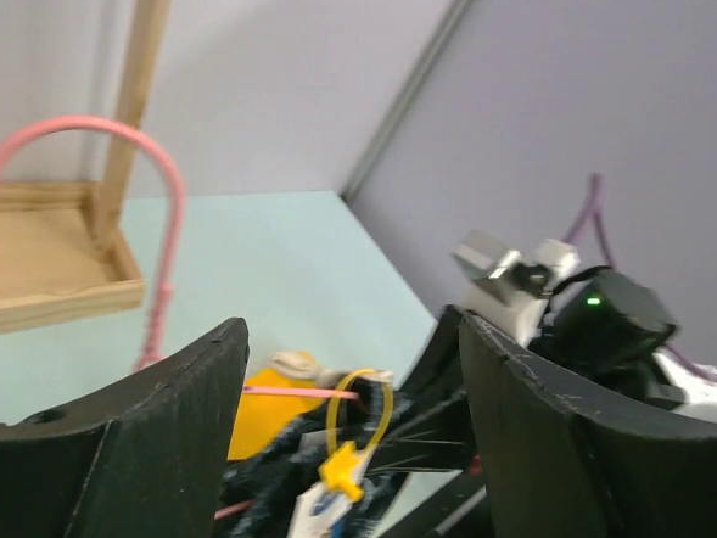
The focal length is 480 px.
the point at 256,99 camera distance = 87.3 centimetres
the point at 468,20 camera distance = 99.0 centimetres
the point at 690,163 camera distance = 77.8 centimetres
the point at 432,156 camera distance = 109.1 centimetres
the point at 452,516 camera distance = 74.3 centimetres
